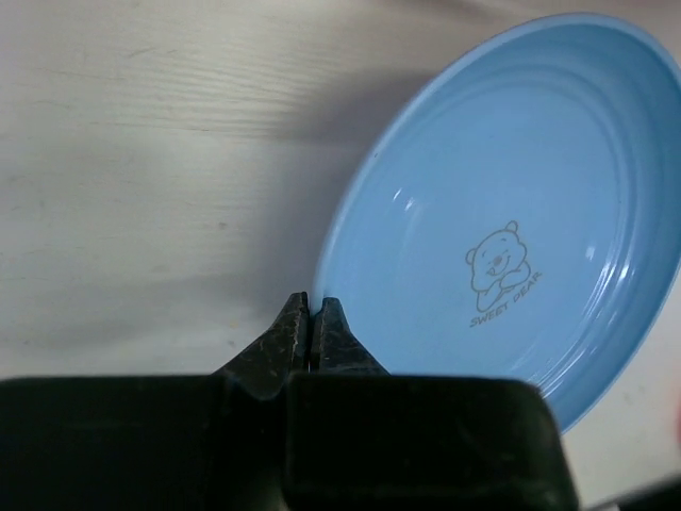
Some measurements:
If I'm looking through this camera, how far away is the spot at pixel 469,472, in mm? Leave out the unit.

30

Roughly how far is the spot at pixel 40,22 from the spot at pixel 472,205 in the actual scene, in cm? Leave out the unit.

16.9

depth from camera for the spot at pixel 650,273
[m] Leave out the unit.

0.210

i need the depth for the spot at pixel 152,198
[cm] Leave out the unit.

16.7

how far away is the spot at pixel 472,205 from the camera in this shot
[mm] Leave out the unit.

169

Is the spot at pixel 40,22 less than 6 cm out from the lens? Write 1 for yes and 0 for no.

0

